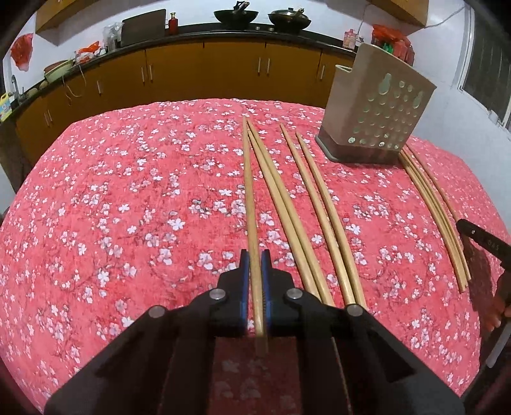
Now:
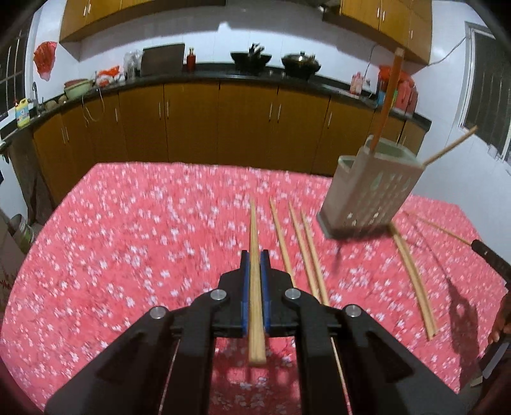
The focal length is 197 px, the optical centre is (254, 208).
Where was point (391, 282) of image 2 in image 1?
[414, 216]
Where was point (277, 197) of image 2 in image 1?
[266, 120]
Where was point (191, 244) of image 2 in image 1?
[161, 169]
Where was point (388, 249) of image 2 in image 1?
[403, 180]
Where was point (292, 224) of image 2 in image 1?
[286, 144]
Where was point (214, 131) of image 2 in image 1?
[201, 89]
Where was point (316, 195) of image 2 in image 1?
[312, 121]
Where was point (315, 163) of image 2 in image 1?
hidden
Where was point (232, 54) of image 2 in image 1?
[216, 13]
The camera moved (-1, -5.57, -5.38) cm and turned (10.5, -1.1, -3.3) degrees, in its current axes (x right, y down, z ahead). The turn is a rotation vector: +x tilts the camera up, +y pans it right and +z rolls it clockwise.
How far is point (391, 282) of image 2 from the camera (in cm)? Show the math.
Same point in image 1: (414, 216)
Lens distortion: too large to triangulate
Depth by eye ≈ 21.8 cm
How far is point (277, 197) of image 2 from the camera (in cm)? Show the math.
Same point in image 1: (266, 120)
Lens distortion: too large to triangulate
Depth by eye ≈ 33.3 cm
